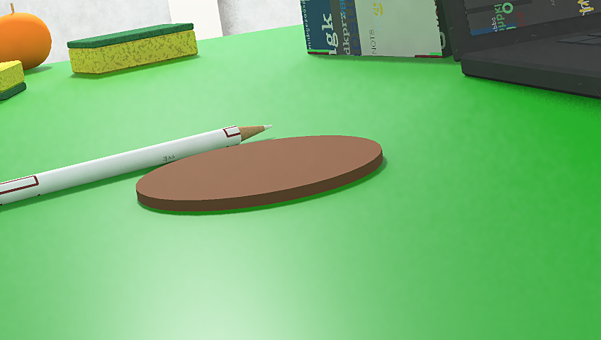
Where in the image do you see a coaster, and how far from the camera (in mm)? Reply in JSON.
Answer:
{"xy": [259, 173], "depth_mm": 353}

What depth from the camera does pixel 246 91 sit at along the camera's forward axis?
0.600 metres

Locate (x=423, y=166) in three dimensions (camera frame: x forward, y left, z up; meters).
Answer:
(0.343, -0.043, 0.001)

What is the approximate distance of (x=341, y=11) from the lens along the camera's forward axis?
27.57 inches

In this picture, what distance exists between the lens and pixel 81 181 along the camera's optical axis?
39.6cm

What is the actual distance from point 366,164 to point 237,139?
0.102 meters

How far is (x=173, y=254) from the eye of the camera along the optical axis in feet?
0.929

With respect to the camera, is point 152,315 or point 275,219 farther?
point 275,219

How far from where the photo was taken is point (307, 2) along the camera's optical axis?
0.739 m

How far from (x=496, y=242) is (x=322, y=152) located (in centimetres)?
13.0

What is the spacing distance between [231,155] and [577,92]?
0.155 metres

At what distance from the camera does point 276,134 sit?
1.456ft

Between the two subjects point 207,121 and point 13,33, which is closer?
point 207,121

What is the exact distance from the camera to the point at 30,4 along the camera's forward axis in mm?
4504

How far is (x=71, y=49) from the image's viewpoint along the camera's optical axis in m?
0.881

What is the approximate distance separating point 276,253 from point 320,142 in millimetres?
127

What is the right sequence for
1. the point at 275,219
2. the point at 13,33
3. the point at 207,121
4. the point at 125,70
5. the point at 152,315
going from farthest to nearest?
the point at 13,33, the point at 125,70, the point at 207,121, the point at 275,219, the point at 152,315

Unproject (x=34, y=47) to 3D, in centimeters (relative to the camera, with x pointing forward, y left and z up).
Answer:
(98.6, 26.9, 12.4)
